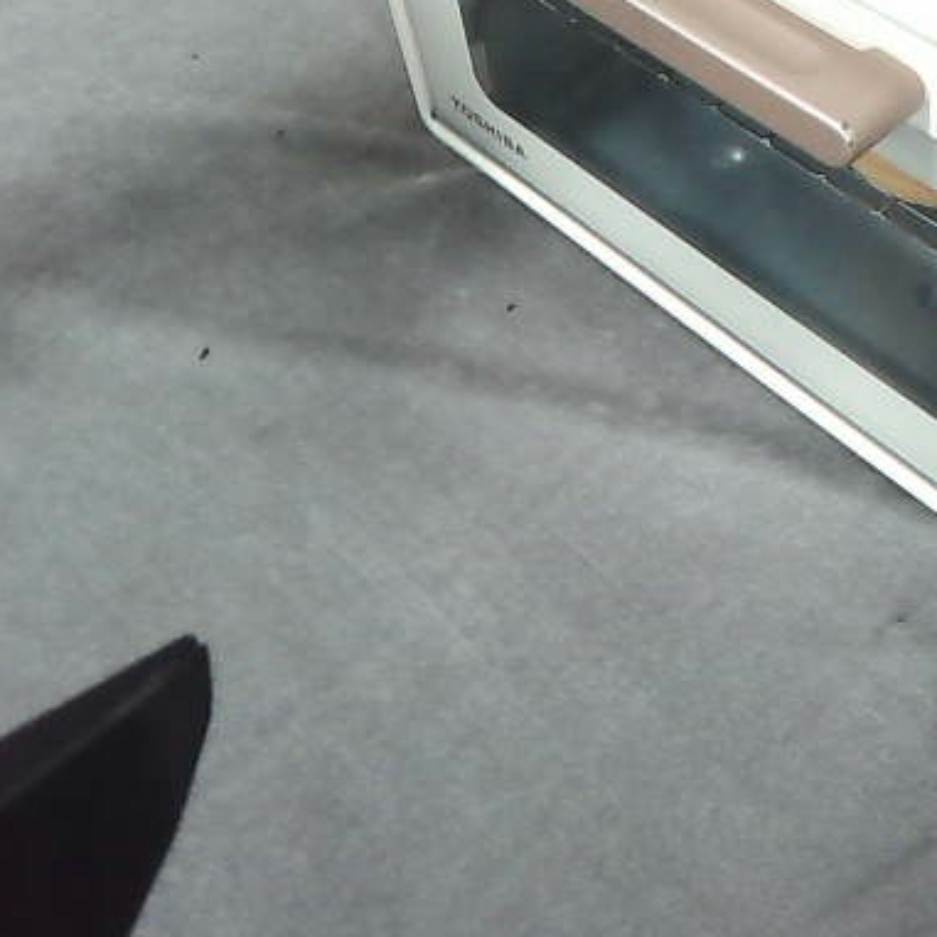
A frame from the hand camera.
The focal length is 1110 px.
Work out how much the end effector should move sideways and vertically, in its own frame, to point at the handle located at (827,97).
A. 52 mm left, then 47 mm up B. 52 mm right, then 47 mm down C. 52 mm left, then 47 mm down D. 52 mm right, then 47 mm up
D. 52 mm right, then 47 mm up
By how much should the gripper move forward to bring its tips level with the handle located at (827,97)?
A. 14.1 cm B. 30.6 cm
A. 14.1 cm
